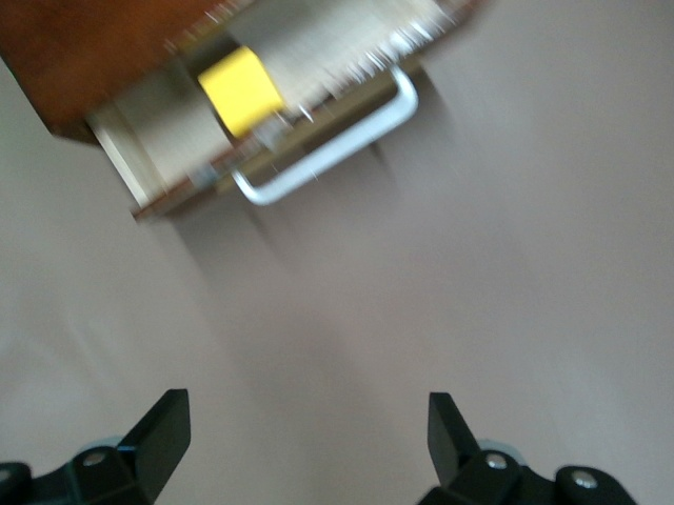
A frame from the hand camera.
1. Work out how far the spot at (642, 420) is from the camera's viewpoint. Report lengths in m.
0.491 meters.
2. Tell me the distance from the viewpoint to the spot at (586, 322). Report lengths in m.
0.486 meters.
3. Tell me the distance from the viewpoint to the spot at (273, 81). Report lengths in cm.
34.7 centimeters.
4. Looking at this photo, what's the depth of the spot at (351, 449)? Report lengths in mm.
526 millimeters.
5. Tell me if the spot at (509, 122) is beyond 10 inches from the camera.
Yes.
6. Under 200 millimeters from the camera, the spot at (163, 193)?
No.
